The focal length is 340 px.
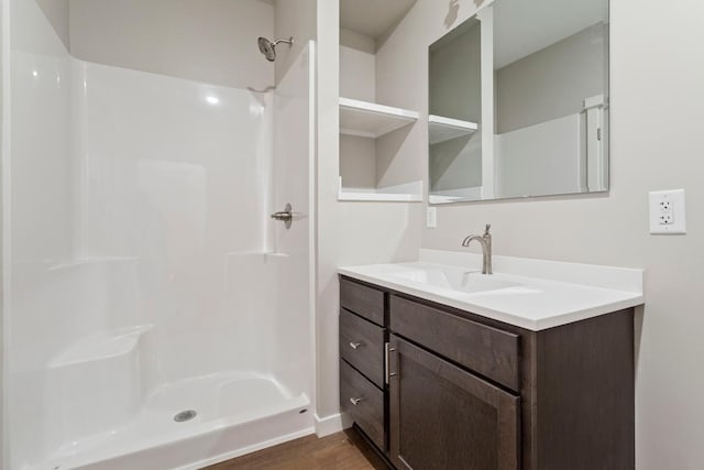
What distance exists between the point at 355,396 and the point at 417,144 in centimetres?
137

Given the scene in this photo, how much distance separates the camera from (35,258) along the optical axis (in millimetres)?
1336

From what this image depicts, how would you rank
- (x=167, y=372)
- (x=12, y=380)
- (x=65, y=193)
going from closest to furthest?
(x=12, y=380)
(x=65, y=193)
(x=167, y=372)

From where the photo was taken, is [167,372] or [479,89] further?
[167,372]

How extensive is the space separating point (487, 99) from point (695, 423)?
1.31 m

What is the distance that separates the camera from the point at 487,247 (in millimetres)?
1412

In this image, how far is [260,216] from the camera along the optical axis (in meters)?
2.30

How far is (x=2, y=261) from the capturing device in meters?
1.09

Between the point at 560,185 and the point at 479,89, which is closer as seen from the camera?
the point at 560,185

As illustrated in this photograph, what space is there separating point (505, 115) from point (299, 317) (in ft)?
4.52

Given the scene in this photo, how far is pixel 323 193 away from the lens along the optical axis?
1.64m

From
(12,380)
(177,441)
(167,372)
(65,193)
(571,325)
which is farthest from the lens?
(167,372)

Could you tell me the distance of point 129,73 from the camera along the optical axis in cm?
193

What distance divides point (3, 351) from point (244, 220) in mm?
1320

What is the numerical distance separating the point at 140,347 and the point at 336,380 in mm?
1090

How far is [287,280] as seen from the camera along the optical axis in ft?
6.41

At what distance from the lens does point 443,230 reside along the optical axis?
175 centimetres

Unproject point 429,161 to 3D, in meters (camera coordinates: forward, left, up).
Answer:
(1.85, -0.43, 0.40)

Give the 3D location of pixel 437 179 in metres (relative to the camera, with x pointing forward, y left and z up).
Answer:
(1.81, -0.46, 0.30)

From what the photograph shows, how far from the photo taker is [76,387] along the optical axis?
1.48 m

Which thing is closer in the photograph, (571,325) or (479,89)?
(571,325)

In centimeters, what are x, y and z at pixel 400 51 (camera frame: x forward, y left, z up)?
(211, -31, 115)

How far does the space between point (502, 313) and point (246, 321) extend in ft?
5.96
